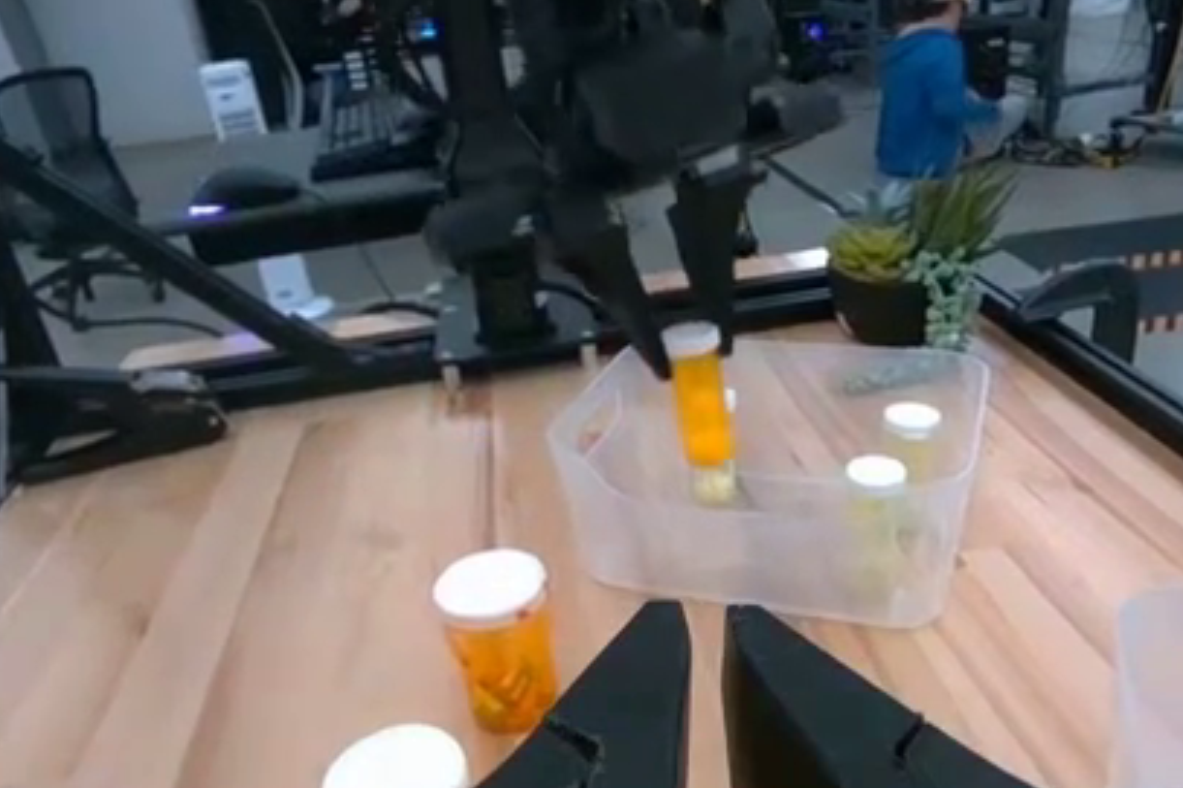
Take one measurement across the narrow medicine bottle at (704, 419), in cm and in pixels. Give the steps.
Real span ≈ 8.6 cm
Endpoints: (690, 322), (716, 501)
Span in pixels = √((716 - 690)² + (501 - 322)²) = 181 px
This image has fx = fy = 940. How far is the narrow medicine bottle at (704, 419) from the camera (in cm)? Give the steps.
Distance = focal length · real span / span in pixels = 940 · 8.6 / 181 = 44.7 cm
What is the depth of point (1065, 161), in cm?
431.3
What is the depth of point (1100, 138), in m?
4.181
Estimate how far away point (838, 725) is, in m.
0.074
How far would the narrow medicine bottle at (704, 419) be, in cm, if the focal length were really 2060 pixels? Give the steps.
Distance = focal length · real span / span in pixels = 2060 · 8.6 / 181 = 97.9 cm
